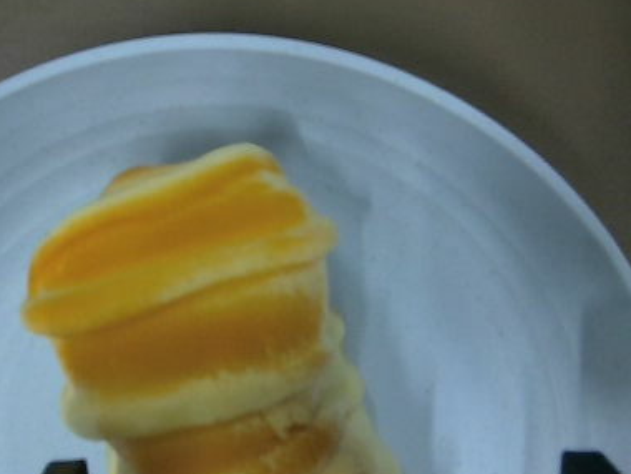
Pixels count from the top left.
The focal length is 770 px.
Please estimate how far the plate at pixel (508, 276) lies from the bread at pixel (210, 343). Report lengths in centimetres.
about 7.5 cm
Distance from camera: which is greater, the plate at pixel (508, 276) or the bread at pixel (210, 343)?
the plate
Length of the straight line joining the point at (512, 431) and the point at (369, 370), in centimetres?
about 3.7 cm
Measured from the camera, is the point at (276, 276) farther than the point at (512, 431)?
no
Figure out whether the point at (369, 370) or the point at (155, 88) is nearer the camera.
the point at (155, 88)
Could you tell me how far apart the point at (176, 105) and the point at (485, 388) really are, in centimetres?
about 9.9 cm
Give me the depth of the point at (176, 105). Report lengths in centimetres.
about 16.8 cm
